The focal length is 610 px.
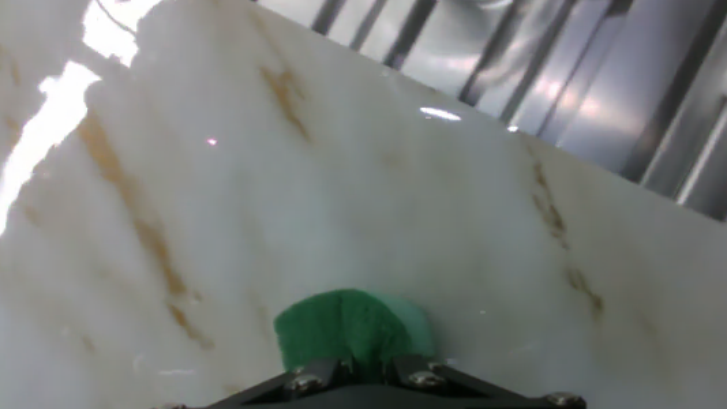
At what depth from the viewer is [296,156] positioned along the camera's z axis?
0.292 metres

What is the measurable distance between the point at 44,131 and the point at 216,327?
5.20 inches

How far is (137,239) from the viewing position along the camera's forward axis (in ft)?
0.983

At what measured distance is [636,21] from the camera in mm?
279

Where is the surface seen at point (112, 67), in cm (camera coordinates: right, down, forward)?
(-12.5, -6.8, 30.9)

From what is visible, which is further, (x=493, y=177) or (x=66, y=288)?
(x=66, y=288)

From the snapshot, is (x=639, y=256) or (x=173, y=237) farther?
(x=173, y=237)

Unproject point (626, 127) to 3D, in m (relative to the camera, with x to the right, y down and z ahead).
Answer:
(0.118, -0.035, 0.275)

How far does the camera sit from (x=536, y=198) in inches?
10.83

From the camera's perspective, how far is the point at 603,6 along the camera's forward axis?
0.282 metres

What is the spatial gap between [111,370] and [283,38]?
17.8 centimetres

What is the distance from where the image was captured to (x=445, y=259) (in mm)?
278

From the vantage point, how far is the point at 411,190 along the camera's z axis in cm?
28.3

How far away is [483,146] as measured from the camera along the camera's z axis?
0.281m

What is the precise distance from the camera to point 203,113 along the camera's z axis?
0.985 ft

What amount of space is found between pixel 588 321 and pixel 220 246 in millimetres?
170

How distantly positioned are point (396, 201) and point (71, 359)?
17.3 centimetres

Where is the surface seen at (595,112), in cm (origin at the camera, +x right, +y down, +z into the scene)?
(10.5, -4.2, 27.8)

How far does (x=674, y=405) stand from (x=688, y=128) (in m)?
0.120

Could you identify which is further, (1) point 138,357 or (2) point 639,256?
(1) point 138,357

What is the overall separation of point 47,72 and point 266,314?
0.544ft
